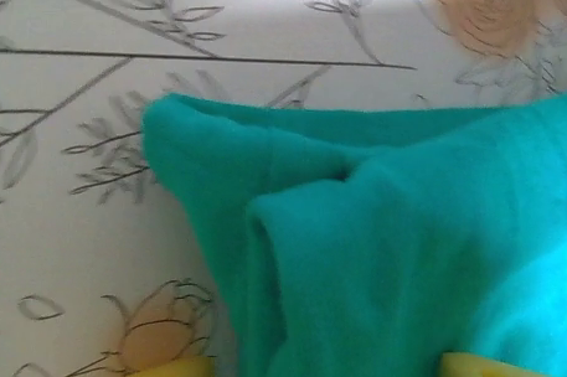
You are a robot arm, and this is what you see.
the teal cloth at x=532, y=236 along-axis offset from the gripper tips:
12 mm
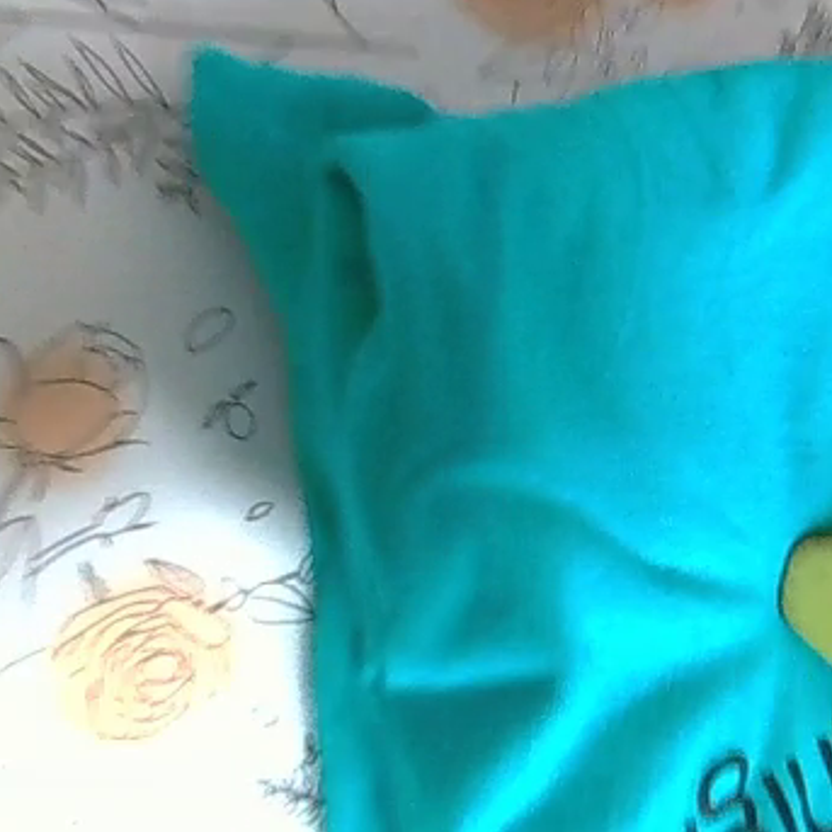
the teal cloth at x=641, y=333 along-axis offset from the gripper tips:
54 mm
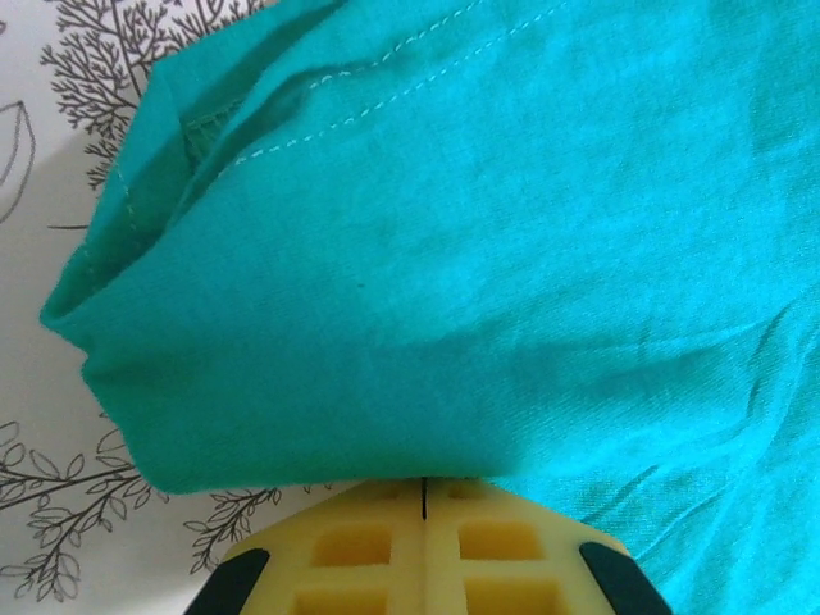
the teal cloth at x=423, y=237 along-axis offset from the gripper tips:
11 mm
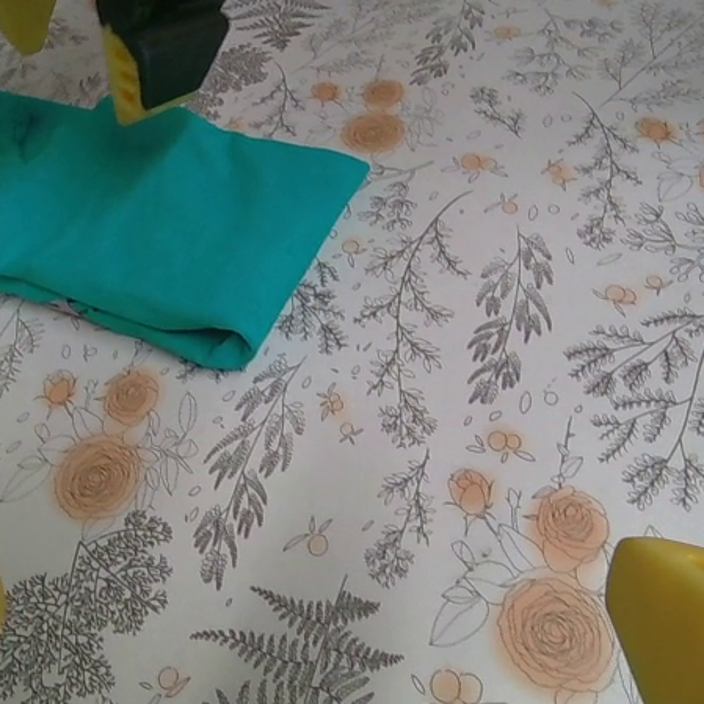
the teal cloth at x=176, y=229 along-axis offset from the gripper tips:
264 mm
